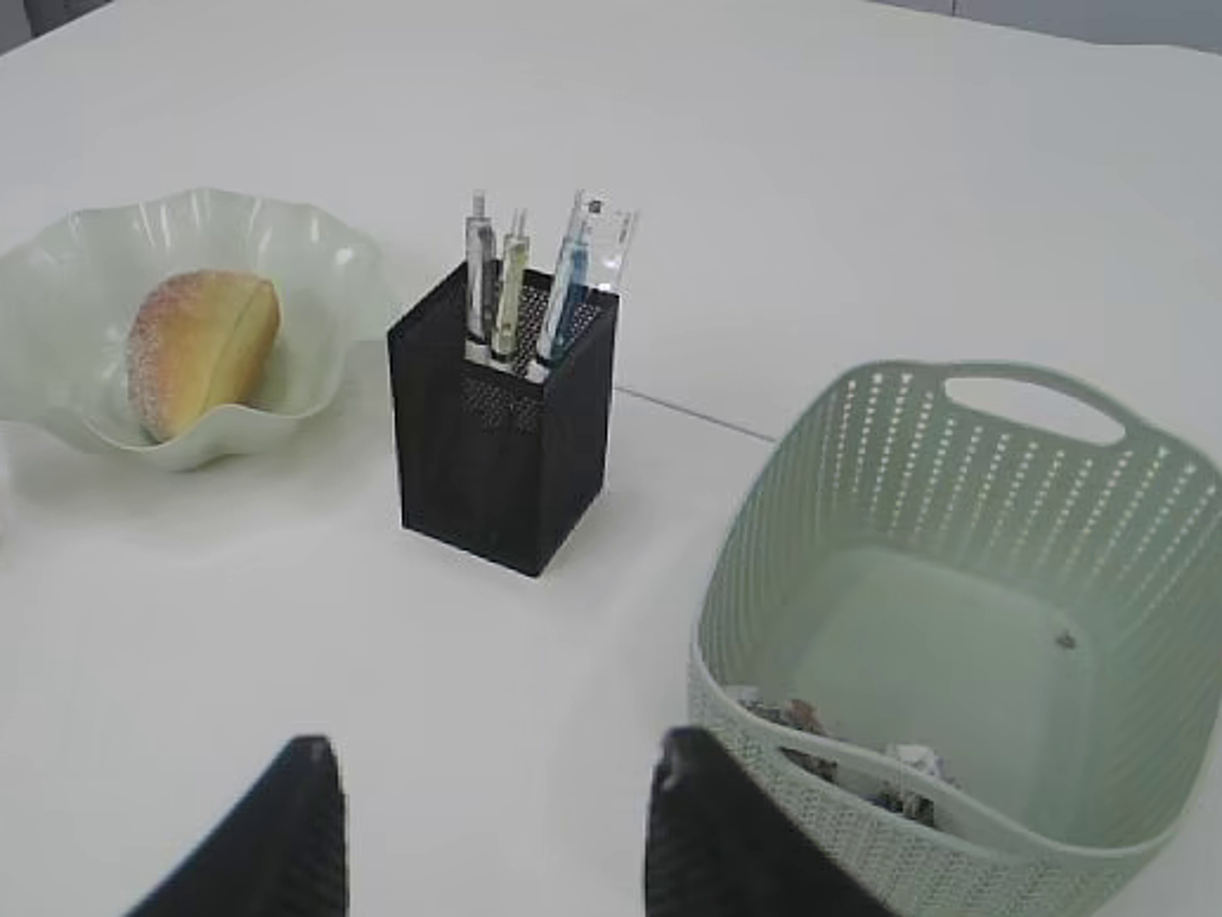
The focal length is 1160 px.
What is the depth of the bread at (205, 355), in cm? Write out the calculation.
Physical size ≈ 6.8 cm
Edge pixels: (128, 355), (268, 355)
Size in the image = 268 − 128 = 140 px
Distance = focal length × physical size ÷ size in the image = 1160 × 6.8 ÷ 140 = 56.3 cm
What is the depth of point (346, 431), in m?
0.59
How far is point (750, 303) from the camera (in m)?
0.67
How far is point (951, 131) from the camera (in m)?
0.81
